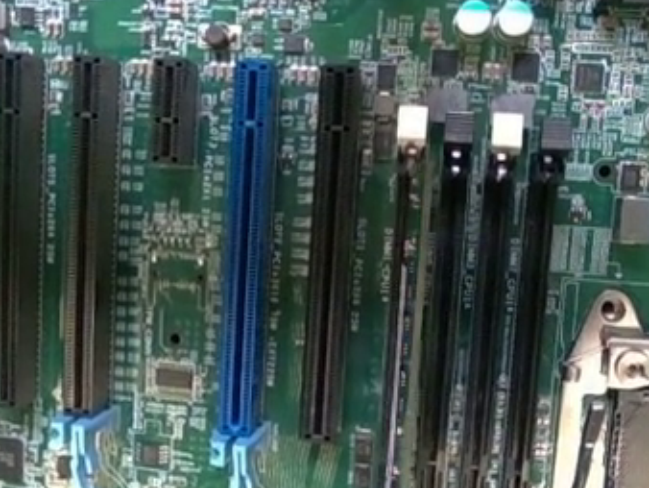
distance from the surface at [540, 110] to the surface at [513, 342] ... 0.056 meters.
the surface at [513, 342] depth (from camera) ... 0.182 meters.
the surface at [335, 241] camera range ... 0.184 meters.
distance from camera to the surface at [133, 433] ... 0.200 meters.
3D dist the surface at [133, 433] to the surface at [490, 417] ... 0.093 meters.
